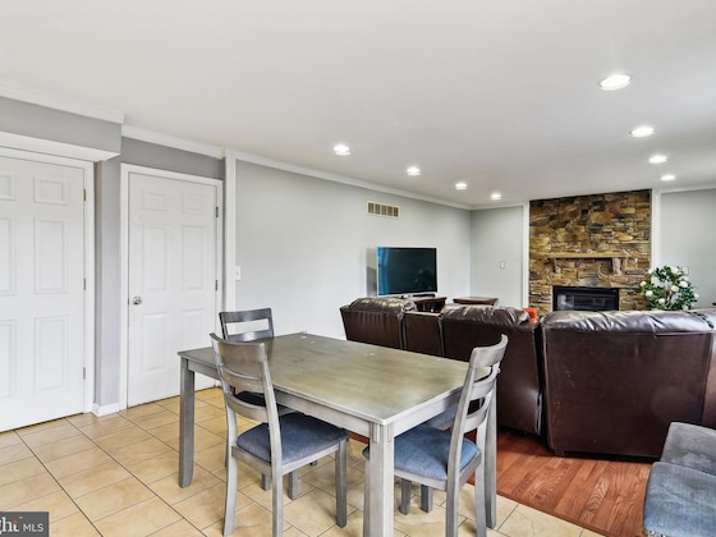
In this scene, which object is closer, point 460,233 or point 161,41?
point 161,41

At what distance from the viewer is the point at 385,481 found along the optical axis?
145 centimetres

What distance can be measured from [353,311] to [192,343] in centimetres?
164

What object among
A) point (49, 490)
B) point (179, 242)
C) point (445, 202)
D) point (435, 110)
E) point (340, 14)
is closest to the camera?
point (340, 14)

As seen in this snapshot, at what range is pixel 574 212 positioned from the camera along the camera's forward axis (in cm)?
685

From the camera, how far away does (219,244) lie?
419 centimetres

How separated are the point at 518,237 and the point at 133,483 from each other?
686 centimetres

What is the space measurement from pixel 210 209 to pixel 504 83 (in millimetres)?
2897

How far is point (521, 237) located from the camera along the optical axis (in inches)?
295

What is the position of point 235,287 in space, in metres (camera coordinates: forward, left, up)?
(4.28, 1.23, -0.19)

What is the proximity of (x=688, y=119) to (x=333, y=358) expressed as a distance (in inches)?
127

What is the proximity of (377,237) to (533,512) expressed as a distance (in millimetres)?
4312

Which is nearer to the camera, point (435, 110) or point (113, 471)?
point (113, 471)

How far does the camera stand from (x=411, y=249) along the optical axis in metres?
6.33

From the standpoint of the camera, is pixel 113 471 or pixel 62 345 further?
pixel 62 345

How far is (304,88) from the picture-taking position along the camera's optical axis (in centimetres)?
268

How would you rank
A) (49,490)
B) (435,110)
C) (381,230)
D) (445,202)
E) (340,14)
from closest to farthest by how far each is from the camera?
(340,14) < (49,490) < (435,110) < (381,230) < (445,202)

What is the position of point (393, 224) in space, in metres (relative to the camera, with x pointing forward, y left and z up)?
(6.32, -0.54, 0.67)

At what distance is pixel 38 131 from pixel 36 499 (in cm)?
229

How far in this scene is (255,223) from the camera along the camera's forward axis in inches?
176

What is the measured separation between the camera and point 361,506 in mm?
2168

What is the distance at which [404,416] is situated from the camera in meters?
1.51

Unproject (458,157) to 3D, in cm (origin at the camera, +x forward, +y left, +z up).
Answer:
(440, -107, 118)
